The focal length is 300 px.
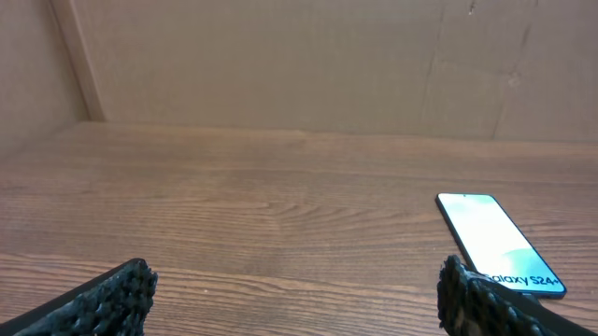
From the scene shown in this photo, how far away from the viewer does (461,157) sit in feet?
1.731

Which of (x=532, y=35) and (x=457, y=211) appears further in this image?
(x=532, y=35)

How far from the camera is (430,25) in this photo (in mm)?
517

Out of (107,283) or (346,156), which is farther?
(346,156)

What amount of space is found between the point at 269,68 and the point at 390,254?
0.412 metres

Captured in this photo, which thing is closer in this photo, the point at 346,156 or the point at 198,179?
the point at 198,179

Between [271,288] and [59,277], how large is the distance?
0.217 metres

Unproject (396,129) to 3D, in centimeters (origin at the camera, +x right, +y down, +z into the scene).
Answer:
(19.5, -7.9, 61.1)

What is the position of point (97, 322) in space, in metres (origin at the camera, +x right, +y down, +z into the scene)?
(-0.049, 0.038, 0.073)

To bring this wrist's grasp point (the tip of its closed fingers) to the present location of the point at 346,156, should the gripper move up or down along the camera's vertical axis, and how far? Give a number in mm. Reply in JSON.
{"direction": "up", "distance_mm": 55}

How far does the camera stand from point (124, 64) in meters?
0.617

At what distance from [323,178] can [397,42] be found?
0.284 meters

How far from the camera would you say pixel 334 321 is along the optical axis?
0.263 meters

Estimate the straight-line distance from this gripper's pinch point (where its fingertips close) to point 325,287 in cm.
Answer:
21.6

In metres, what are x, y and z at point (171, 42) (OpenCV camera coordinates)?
(-0.248, -0.244, 0.583)

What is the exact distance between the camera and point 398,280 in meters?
0.301

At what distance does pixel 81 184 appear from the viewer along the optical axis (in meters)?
0.458

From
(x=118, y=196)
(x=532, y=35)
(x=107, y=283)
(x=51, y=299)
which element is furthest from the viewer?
(x=532, y=35)

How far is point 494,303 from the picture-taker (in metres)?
0.071

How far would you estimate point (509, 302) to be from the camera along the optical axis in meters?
0.067

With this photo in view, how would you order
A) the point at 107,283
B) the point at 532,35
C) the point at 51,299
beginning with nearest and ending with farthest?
1. the point at 107,283
2. the point at 51,299
3. the point at 532,35

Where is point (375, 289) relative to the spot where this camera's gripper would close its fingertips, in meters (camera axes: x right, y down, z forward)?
(0.073, 0.083, 0.196)

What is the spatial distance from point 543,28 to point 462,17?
13.3cm

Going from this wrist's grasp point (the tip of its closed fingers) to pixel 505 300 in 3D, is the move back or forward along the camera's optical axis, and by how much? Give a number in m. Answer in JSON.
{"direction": "back", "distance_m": 0.027}

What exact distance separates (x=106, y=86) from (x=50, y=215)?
35.7 cm

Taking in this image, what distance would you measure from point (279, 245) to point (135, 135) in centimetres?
44.2

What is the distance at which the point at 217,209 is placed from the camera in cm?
40.2
